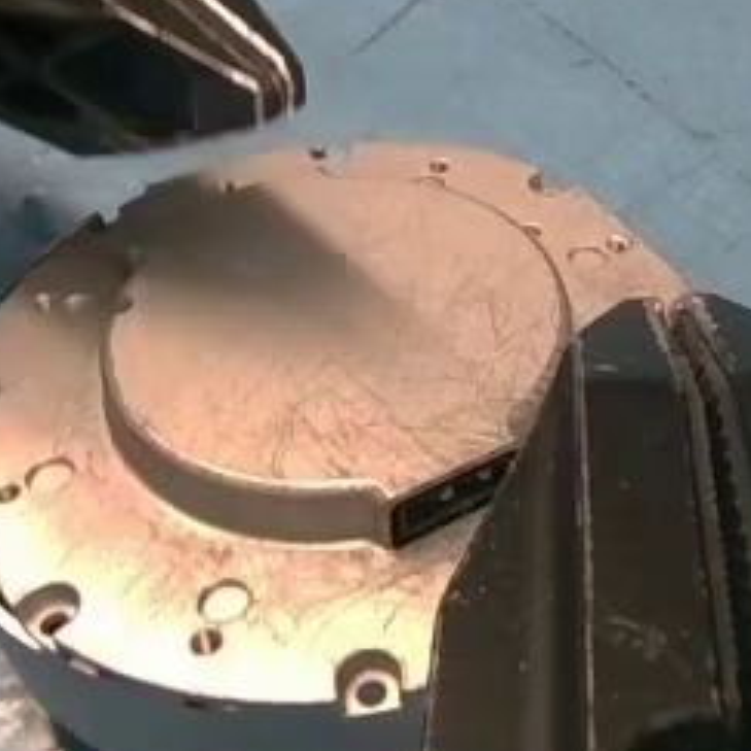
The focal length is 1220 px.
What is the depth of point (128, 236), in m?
0.153
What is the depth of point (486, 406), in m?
0.133
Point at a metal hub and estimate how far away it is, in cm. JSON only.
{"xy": [230, 428], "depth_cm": 13.8}
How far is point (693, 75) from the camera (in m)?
0.279
